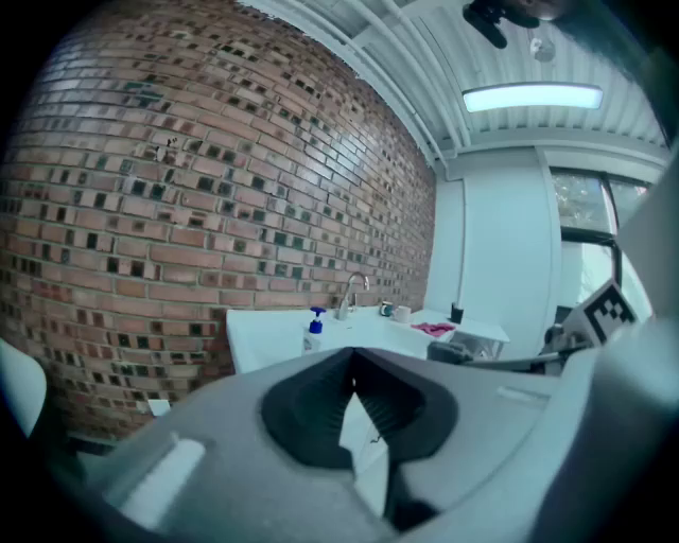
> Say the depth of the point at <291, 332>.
Approximately 22.2 inches.
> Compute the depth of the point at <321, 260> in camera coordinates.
Close to 29.1 inches.
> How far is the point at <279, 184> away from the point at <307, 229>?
Roughly 8.6 inches in a straight line.
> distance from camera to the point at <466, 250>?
Maybe 57.9 inches.
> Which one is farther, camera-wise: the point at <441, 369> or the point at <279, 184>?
The point at <279, 184> is the more distant one.
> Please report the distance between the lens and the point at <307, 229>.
Approximately 26.3 inches.
